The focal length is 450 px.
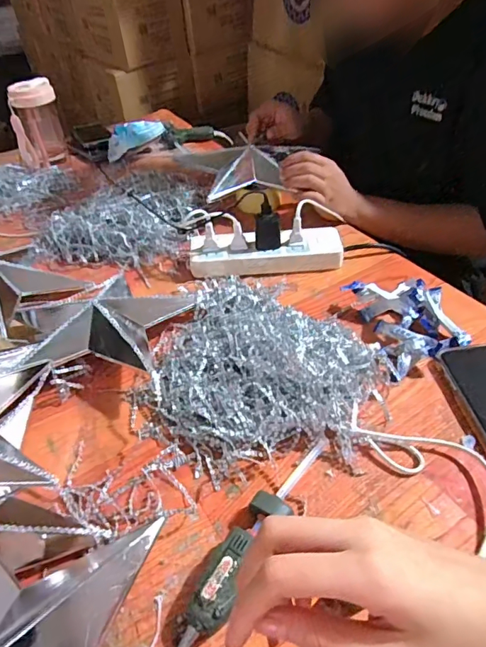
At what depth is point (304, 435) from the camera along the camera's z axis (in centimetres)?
44.5

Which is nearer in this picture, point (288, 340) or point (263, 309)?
point (288, 340)

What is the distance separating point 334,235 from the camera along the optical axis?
2.280 feet

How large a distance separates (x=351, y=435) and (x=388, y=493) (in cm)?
6.0

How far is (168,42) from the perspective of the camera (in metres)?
1.68

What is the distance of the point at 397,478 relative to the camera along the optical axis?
0.42 meters

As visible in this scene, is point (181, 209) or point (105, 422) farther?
point (181, 209)

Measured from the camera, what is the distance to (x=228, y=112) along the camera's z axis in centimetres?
211.4

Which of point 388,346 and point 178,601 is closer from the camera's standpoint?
point 178,601

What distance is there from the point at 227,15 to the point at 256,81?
10.96 inches

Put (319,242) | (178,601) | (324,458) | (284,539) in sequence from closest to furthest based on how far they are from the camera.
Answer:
(284,539)
(178,601)
(324,458)
(319,242)

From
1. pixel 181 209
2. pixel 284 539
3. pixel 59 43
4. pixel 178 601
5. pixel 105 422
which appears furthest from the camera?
pixel 59 43

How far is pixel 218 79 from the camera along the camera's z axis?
202.1cm

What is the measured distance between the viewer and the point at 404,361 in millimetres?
506

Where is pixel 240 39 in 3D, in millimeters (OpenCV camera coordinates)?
(-10, -1201, 1904)

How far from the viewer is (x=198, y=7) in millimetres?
1816

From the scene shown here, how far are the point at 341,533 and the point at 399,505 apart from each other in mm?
223

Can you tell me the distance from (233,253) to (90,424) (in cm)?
31.8

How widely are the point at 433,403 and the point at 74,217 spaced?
0.62 metres

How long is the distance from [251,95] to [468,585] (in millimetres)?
2025

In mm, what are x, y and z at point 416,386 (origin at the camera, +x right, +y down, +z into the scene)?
(191, 69, 497)

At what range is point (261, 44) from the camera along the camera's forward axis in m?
1.77

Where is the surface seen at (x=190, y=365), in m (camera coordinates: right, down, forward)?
(-0.058, 0.046, 0.497)
